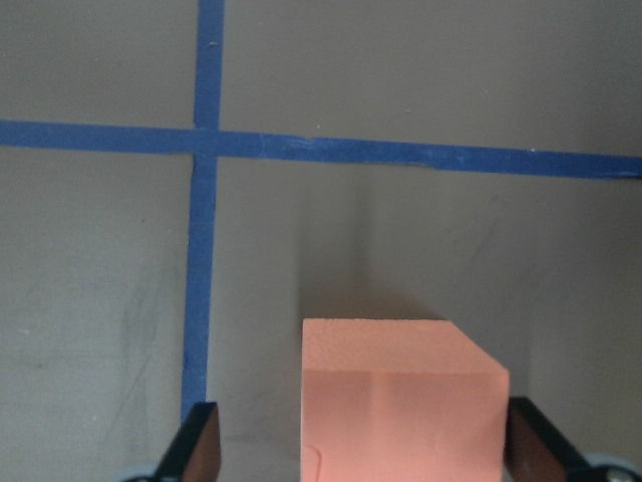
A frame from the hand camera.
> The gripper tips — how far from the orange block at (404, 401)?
The fingertips are 3.4 centimetres from the orange block at (404, 401).
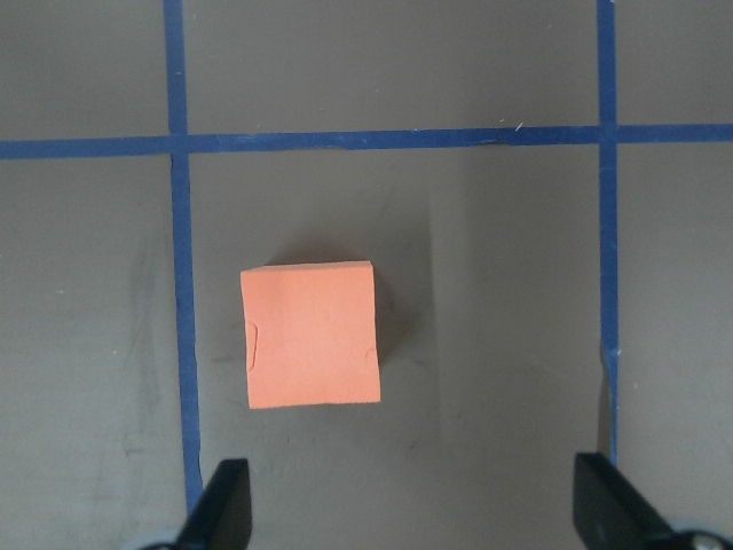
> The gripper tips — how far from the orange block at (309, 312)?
The fingertips are 9.6 centimetres from the orange block at (309, 312).
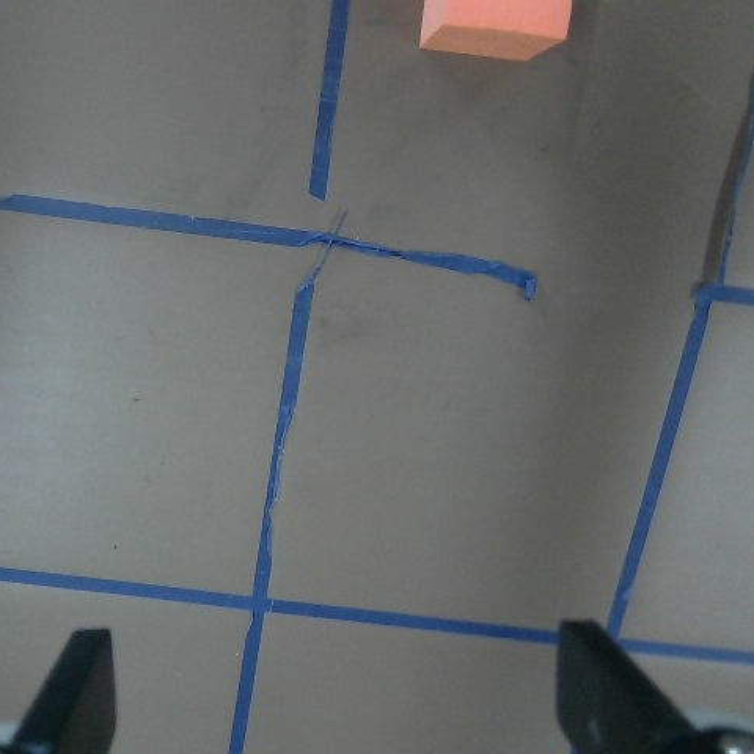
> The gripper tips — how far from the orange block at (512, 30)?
The fingertips are 30.5 centimetres from the orange block at (512, 30).
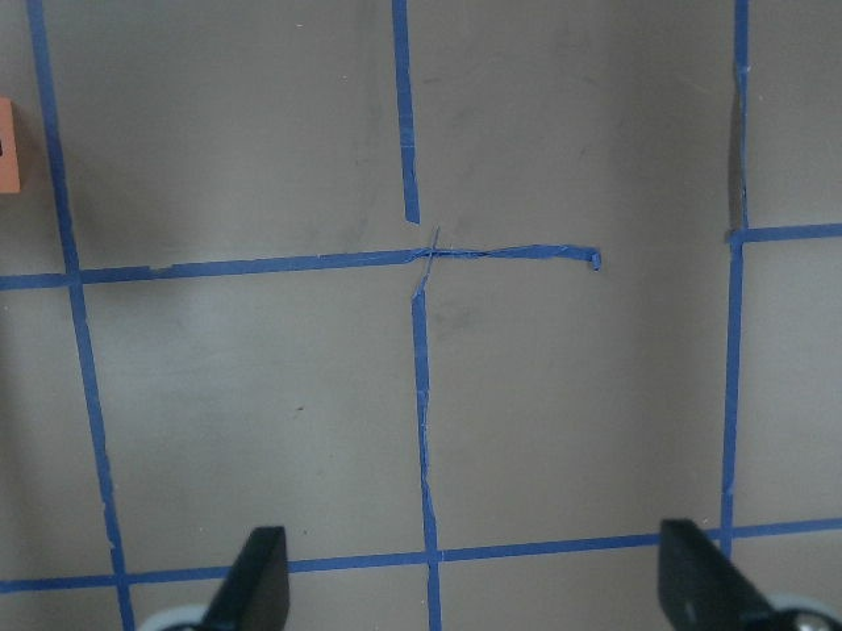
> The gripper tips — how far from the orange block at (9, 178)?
The fingertips are 41.8 centimetres from the orange block at (9, 178).
